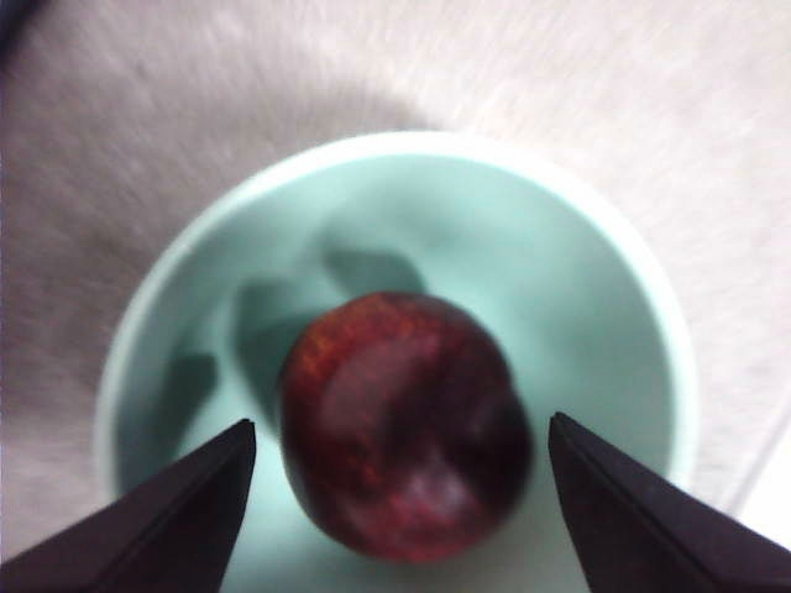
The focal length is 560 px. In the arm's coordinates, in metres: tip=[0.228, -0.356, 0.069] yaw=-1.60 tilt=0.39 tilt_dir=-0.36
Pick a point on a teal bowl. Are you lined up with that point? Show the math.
Teal bowl: pixel (562, 266)
Going straight down, the gripper lands at: (409, 432)
Error right in the image ≈ 0.039 m
Error up in the image ≈ 0.037 m
Image right, in the arm's axes = (cos(yaw), sin(yaw)) = (cos(-1.60), sin(-1.60)) = (-0.029, -1.000)
Image up, in the arm's axes = (-sin(yaw), cos(yaw)) = (1.000, -0.029)
Move = error right × image right + error up × image up = 0.039 × (-0.029, -1.000) + 0.037 × (1.000, -0.029) = (0.036, -0.040) m
New position = tip + move = (0.228, -0.356) + (0.036, -0.040) = (0.264, -0.396) m
Length of the move = √(0.036² + (-0.040)²) = 0.054 m
Lined up (within 0.02 m)? 0.054 ≥ 0.02, so no
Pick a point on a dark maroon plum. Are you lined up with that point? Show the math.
Dark maroon plum: pixel (402, 426)
Going straight down, the gripper lands at: (409, 432)
Error right in the image ≈ -0.003 m
Error up in the image ≈ 0.004 m
Image right, in the arm's axes = (cos(yaw), sin(yaw)) = (cos(-1.60), sin(-1.60)) = (-0.029, -1.000)
Image up, in the arm's axes = (-sin(yaw), cos(yaw)) = (1.000, -0.029)
Move = error right × image right + error up × image up = -0.003 × (-0.029, -1.000) + 0.004 × (1.000, -0.029) = (0.004, 0.003) m
New position = tip + move = (0.228, -0.356) + (0.004, 0.003) = (0.232, -0.353) m
Length of the move = √(0.004² + 0.003²) = 0.005 m
Lined up (within 0.02 m)? 0.005 < 0.02, so yes
